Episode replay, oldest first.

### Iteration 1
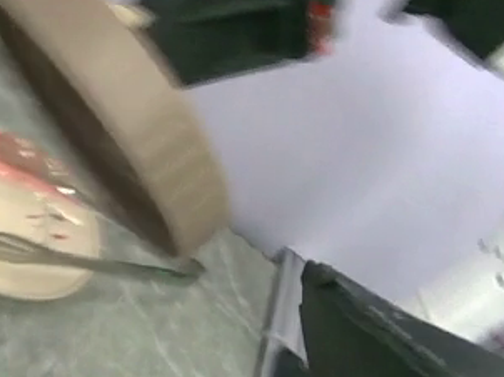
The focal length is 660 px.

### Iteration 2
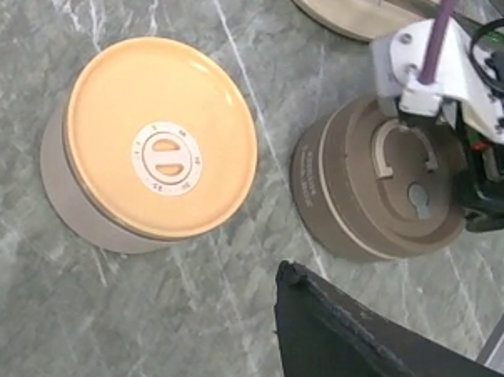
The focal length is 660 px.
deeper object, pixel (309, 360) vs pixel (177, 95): pixel (177, 95)
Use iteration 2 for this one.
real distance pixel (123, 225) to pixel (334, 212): 17 cm
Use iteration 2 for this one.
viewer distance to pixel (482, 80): 39 cm
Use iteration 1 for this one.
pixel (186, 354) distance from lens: 68 cm
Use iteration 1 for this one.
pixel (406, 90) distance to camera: 82 cm
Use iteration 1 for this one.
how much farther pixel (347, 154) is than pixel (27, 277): 28 cm
